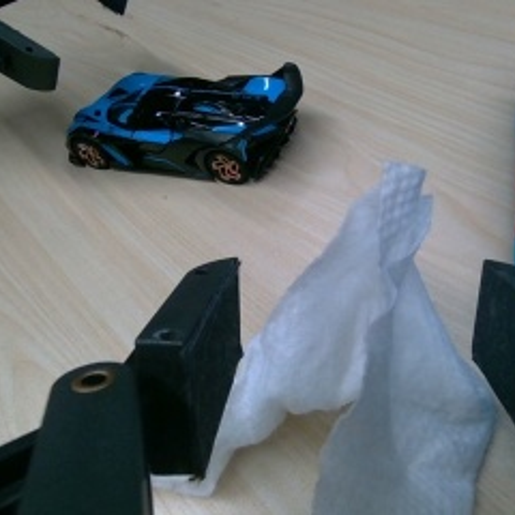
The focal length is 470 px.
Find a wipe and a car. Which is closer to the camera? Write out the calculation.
Wipe: at (352, 346), depth ≈ 12.2 cm
Car: at (192, 127), depth ≈ 24.4 cm
Depths: 12.2 < 24.4
Closer: wipe
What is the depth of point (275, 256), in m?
0.214
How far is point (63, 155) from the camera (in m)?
0.292
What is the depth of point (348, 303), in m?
0.122
